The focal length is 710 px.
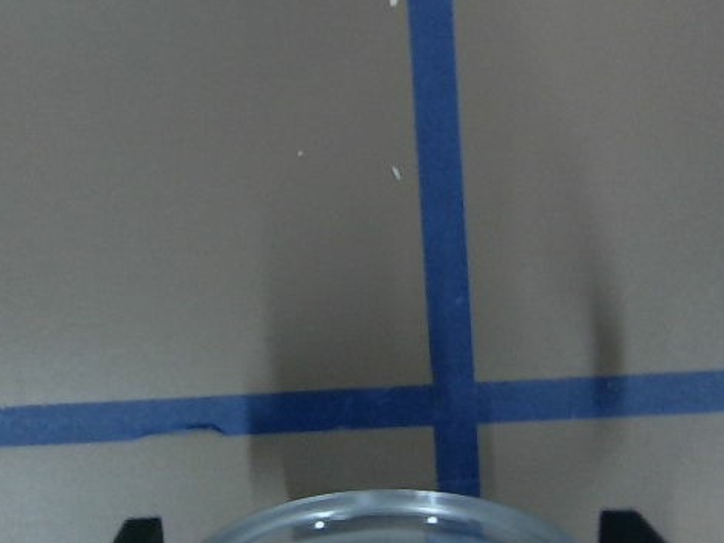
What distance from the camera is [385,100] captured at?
6.53 inches

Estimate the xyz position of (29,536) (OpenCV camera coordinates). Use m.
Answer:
(-0.083, 0.066, 0.173)

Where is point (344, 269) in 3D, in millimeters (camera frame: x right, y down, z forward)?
(-4, -1, 169)

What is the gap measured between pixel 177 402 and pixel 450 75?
0.101 metres

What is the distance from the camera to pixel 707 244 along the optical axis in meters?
0.169

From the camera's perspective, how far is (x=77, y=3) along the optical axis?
164 mm

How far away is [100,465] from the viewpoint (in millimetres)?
172

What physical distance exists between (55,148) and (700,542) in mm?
180

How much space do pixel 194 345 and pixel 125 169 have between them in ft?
0.148

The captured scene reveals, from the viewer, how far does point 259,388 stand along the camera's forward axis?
0.559 ft

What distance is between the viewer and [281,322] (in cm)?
16.9

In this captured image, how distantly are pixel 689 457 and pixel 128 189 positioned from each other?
5.80 inches

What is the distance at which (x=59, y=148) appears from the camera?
16.6 cm

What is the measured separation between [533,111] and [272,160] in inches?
2.41

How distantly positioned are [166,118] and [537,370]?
0.106 metres

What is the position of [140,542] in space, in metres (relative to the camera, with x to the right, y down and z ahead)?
(-0.041, 0.051, 0.131)

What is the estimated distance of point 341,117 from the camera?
16.6cm

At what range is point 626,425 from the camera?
0.172 meters
